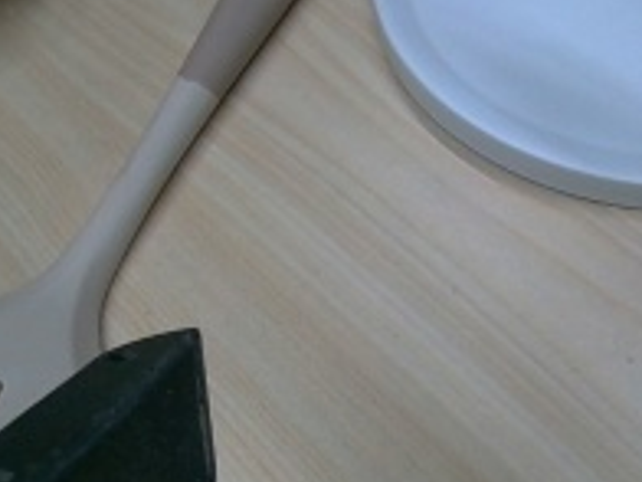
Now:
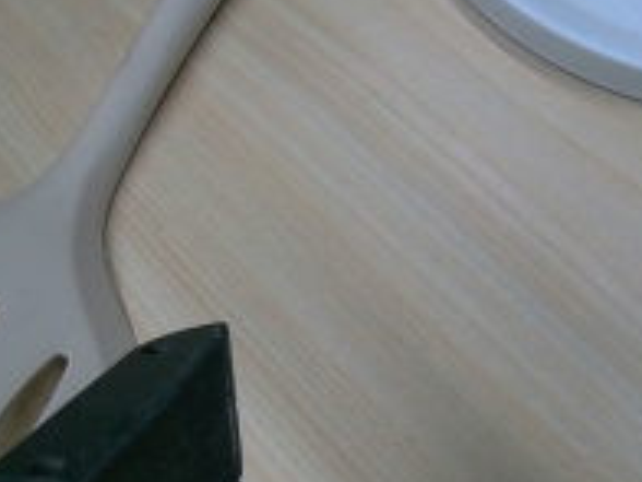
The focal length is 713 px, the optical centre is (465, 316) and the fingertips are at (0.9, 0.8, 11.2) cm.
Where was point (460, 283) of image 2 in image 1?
[416, 359]
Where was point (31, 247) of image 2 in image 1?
[34, 333]
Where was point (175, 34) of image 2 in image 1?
[168, 145]
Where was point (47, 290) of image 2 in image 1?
[47, 370]
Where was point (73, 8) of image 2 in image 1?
[81, 123]
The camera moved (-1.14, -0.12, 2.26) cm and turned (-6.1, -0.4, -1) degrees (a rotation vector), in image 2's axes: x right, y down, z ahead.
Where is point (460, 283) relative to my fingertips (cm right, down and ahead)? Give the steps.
Match in image 1: (416, 359)
Lens distortion: small
Without the rotation = (416, 359) rotated by (6.1, 0.4, 1) degrees = (421, 282)
Shift in x = 421 − 460 = -39 px
Pixels from centre = 421 − 465 = -44 px
Depth = (focal length × move right − pixels from centre × move ahead) ÷ shift = (713 × (-1.14) − (-44) × 2.26) ÷ (-39) = (-812.82 − (-99.44)) ÷ (-39) = -713.38 ÷ (-39) = 18.3 cm
Right of the camera = (x − centre x) × depth ÷ focal length = (460 − 465) × 18.3 ÷ 713 = -0.1 cm
Down from the camera = (y − centre y) × depth ÷ focal length = (283 − 316) × 18.3 ÷ 713 = -0.8 cm
From the fingertips = (right, down, depth) − fingertips = (-0.1, -0.8, 18.3) − (0.9, 0.8, 11.2) = (-1.0, -1.6, 7.1) cm
Between the fingers? no
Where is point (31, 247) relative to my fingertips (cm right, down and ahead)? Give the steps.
Match in image 1: (34, 333)
Lens distortion: small
Without the rotation = (34, 333) rotated by (6.1, 0.4, 1) degrees = (40, 250)
Shift in x = 40 − 31 = 9 px, too small to triangulate
Estimated depth ≈ 18.1 cm
Right of the camera = (x − centre x) × depth ÷ focal length = (31 − 465) × 18.1 ÷ 713 = -11.0 cm
Down from the camera = (y − centre y) × depth ÷ focal length = (247 − 316) × 18.1 ÷ 713 = -1.8 cm
From the fingertips = (right, down, depth) − fingertips = (-11.0, -1.8, 18.1) − (0.9, 0.8, 11.2) = (-11.9, -2.6, 6.9) cm
Between the fingers? no
